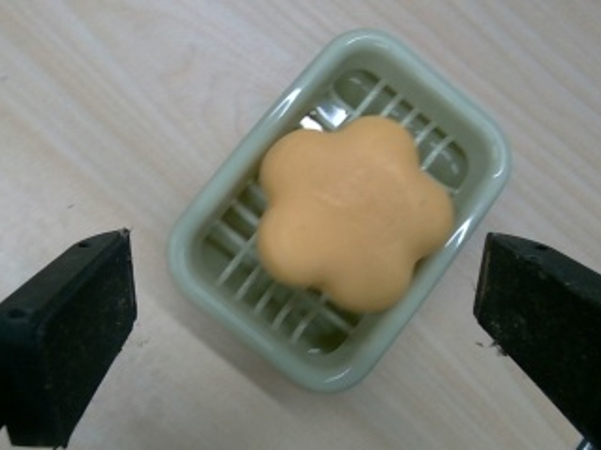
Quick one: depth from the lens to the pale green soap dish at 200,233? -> roughly 14.2 centimeters
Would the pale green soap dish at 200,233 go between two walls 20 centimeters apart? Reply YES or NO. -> YES
